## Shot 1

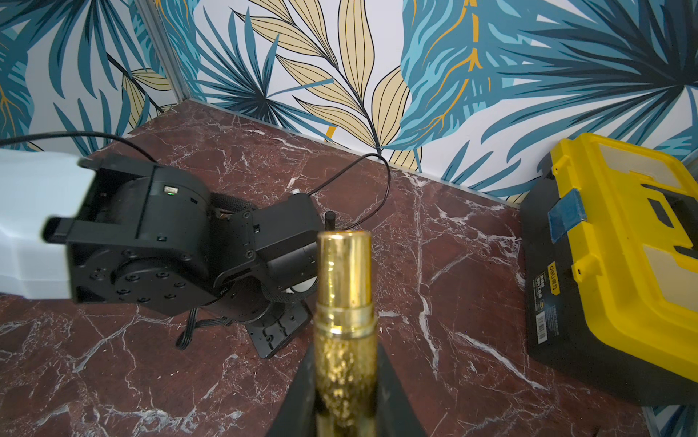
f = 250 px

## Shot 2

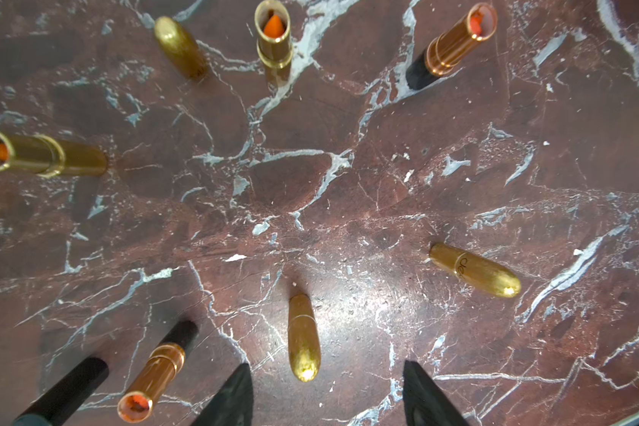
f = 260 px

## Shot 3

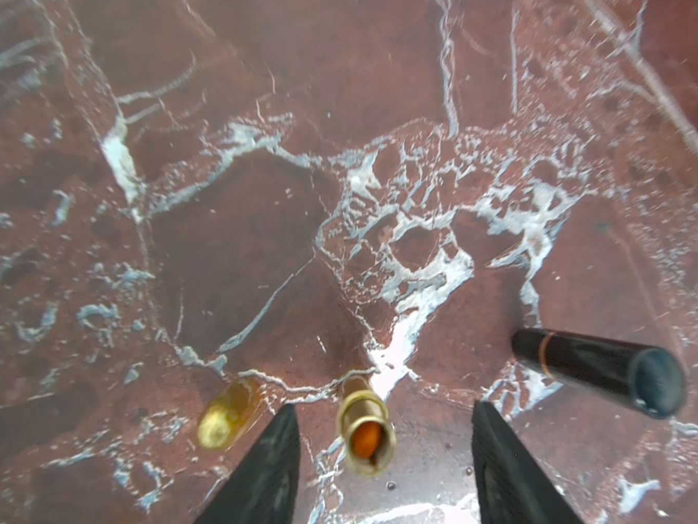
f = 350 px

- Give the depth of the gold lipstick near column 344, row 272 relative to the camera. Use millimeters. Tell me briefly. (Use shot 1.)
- 71mm, roughly.
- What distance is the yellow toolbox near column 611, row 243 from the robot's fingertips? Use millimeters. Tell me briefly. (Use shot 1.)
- Around 374mm, I'd say.
